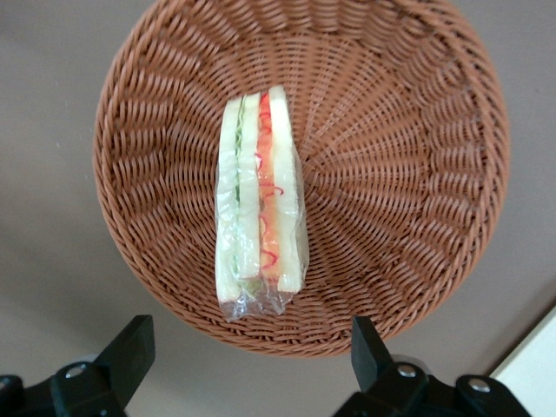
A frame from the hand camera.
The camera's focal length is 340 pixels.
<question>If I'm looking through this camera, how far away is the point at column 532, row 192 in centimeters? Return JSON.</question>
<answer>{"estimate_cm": 28.0}</answer>
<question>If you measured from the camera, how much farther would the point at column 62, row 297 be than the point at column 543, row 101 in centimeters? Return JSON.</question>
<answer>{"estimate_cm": 9.1}</answer>
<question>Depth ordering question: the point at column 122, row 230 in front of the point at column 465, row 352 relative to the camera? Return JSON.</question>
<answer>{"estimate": true}</answer>
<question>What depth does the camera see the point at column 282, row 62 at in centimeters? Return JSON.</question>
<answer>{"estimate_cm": 25.7}</answer>
